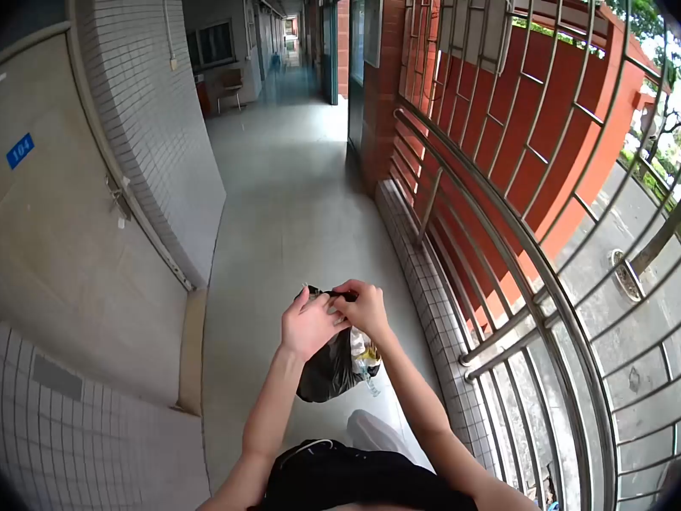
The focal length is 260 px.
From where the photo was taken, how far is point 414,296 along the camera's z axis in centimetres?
174.3

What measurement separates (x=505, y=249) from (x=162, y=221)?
1.756 m

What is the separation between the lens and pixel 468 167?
3.553 ft

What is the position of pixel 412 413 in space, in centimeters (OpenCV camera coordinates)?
(11.8, 26.1, 36.5)

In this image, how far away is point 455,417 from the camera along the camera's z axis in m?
1.176

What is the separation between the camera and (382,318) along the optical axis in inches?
16.13

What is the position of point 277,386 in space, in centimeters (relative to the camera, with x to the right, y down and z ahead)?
(-9.8, 20.4, 36.5)

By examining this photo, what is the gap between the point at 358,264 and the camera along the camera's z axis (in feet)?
6.881

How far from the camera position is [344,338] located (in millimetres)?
495

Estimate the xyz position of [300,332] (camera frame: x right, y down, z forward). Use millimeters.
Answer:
(-61, 118, 383)

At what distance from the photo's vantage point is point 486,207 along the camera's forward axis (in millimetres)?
1041

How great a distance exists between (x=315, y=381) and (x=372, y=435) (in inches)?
9.85

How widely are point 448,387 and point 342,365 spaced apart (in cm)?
109.4

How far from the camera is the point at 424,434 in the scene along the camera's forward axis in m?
0.338

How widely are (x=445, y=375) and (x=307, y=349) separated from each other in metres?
1.260

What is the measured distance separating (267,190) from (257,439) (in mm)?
2283

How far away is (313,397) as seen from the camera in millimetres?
634
